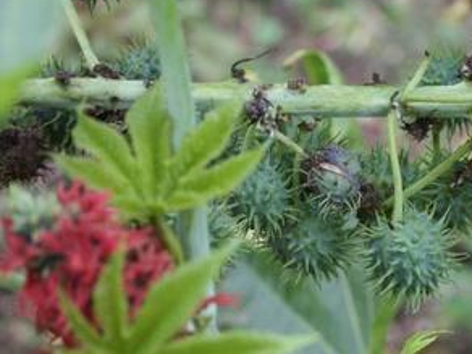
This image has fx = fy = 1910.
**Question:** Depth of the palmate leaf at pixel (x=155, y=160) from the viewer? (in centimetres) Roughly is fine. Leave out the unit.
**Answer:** 38

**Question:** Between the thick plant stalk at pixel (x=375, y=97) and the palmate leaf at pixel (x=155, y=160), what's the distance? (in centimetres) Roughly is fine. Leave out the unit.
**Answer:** 10

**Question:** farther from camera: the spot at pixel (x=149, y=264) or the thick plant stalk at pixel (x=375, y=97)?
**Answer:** thick plant stalk at pixel (x=375, y=97)

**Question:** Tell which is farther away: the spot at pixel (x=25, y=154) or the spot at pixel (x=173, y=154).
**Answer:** spot at pixel (x=25, y=154)

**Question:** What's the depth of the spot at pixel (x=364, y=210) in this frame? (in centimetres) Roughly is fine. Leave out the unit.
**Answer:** 47

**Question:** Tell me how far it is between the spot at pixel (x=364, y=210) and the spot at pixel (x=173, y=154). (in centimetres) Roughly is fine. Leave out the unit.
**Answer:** 10

